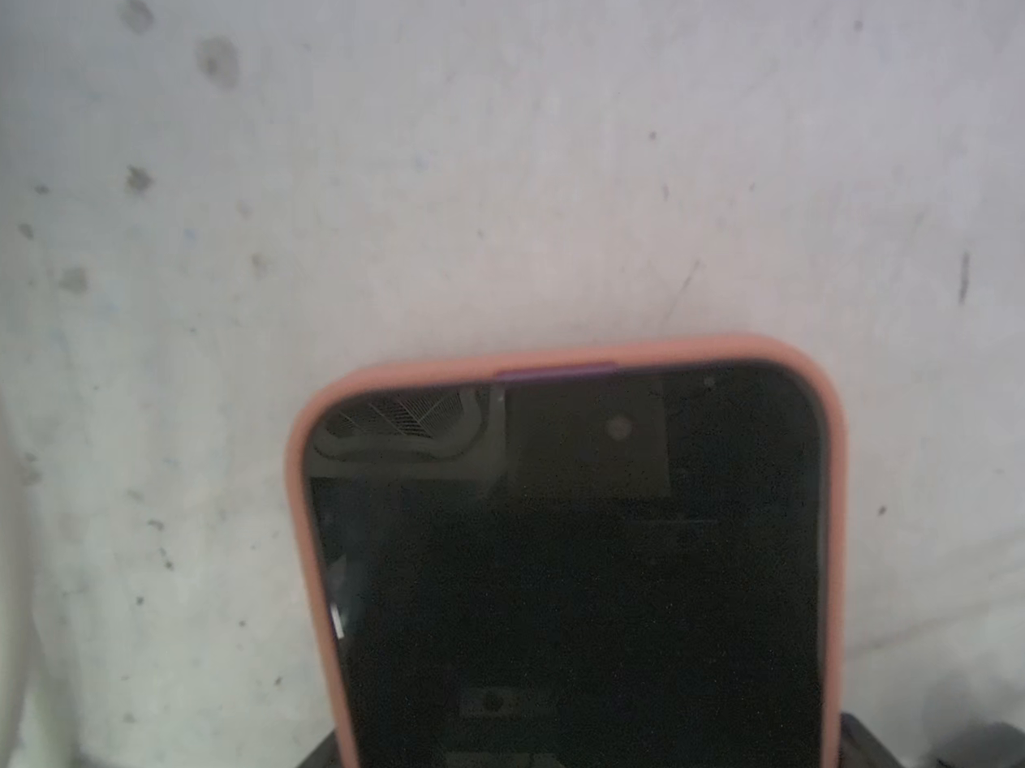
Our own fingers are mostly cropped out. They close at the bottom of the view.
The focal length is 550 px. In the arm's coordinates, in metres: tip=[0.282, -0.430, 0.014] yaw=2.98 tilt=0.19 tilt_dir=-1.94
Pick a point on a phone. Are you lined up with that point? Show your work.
Phone: pixel (533, 674)
Where the gripper would land: (575, 739)
Gap right in the picture ~ -0.006 m
Gap up in the picture ~ 0.023 m
Picture right, in the arm's axes = (cos(yaw), sin(yaw)) = (cos(2.98), sin(2.98)) = (-0.987, 0.161)
Picture up, in the arm's axes = (-sin(yaw), cos(yaw)) = (-0.161, -0.987)
Move = gap right * picture right + gap up * picture up = -0.006 * (-0.987, 0.161) + 0.023 * (-0.161, -0.987) = (0.002, -0.024) m
Target = tip + move = (0.282, -0.430) + (0.002, -0.024) = (0.284, -0.454) m
Distance to move = sqrt(0.002**2 + (-0.024)**2) = 0.024 m
Lined up (within 0.02 m)? 0.024 >= 0.02, so no
